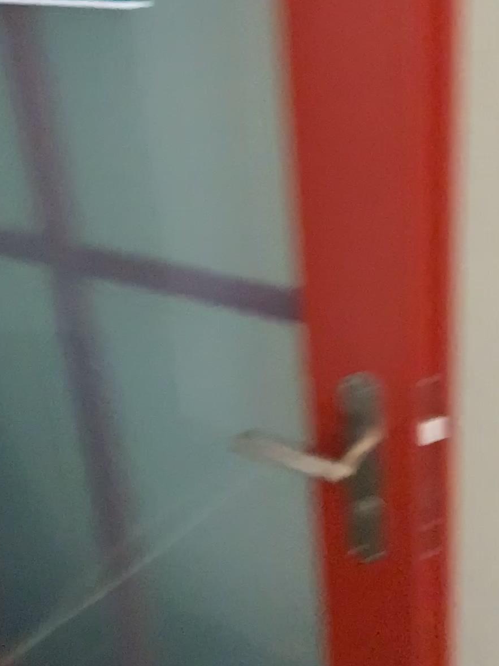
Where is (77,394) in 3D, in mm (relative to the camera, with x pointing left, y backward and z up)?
(226, -1206, -80)

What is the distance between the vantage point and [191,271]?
3.30ft

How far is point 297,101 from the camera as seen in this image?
78cm

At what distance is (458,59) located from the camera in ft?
3.43

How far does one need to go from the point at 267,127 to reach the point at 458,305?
36 cm

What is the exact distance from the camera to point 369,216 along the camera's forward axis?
784mm

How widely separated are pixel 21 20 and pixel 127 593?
2.83 ft

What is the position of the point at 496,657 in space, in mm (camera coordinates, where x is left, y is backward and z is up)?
(-423, -1588, -554)

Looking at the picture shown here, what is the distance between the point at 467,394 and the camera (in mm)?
1341

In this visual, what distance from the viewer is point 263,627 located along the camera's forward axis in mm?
1230

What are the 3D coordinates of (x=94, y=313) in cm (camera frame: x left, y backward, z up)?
(20, -119, 3)

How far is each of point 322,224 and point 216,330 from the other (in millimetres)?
362

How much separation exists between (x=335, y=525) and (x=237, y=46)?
0.64m

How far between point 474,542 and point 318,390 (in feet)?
2.34

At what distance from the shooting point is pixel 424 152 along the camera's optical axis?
74cm

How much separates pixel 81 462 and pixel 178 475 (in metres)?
0.16

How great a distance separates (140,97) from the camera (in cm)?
138

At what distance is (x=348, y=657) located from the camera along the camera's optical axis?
1.07m
